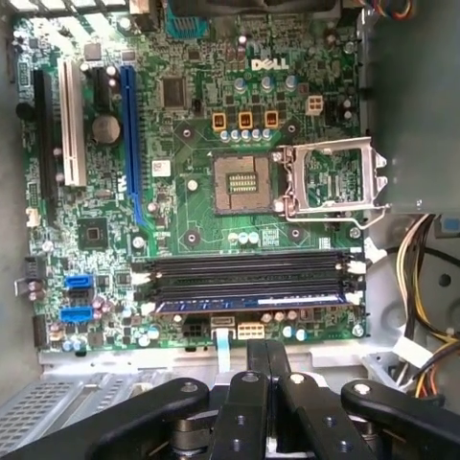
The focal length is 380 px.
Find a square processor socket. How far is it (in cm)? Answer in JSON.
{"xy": [242, 189], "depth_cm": 27.2}
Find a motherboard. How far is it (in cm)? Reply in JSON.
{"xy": [159, 117], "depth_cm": 27.2}
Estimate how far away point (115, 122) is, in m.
0.265
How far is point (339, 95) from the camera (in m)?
0.269
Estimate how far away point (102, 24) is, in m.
0.267
